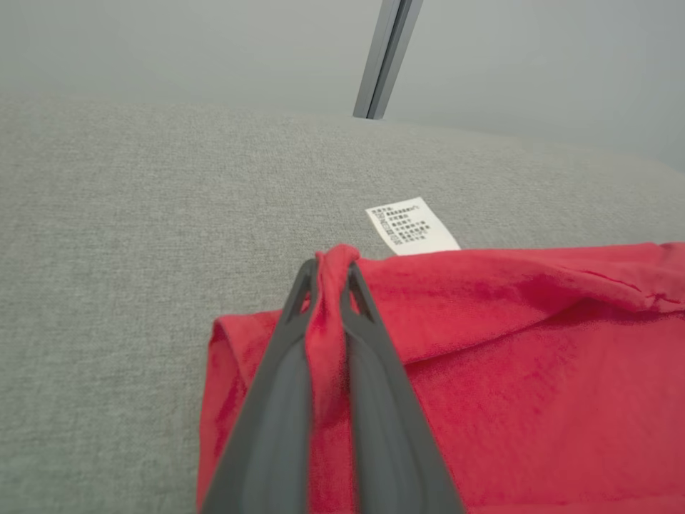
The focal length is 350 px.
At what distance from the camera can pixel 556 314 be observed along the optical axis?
0.185 meters

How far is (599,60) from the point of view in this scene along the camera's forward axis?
651 mm

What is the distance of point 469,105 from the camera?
0.672 metres

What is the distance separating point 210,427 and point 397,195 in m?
0.178

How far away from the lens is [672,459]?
0.482 ft

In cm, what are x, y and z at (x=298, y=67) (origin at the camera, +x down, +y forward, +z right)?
(-30.7, 55.2, -7.1)

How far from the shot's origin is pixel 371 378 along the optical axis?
0.068 metres

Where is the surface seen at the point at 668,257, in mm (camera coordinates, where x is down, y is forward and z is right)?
(0, 225, 216)

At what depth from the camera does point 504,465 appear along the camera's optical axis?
0.128 m

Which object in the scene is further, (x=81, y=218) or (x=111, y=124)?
(x=111, y=124)

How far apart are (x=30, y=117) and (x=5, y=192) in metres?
0.093

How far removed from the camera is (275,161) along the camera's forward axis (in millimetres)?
240

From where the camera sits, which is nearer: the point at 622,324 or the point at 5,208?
the point at 5,208

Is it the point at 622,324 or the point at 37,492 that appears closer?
the point at 37,492

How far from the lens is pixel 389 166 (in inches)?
10.57

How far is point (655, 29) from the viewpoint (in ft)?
2.041

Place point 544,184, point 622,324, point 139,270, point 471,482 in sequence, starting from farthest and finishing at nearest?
1. point 544,184
2. point 622,324
3. point 139,270
4. point 471,482

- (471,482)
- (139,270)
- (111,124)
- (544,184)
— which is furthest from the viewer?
(544,184)

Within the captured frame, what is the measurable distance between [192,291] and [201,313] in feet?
0.041

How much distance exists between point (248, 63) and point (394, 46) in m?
0.242

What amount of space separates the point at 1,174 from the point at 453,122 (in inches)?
27.30

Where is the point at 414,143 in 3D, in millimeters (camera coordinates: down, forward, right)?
(-103, 316, 66)

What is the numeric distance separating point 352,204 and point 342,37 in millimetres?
443
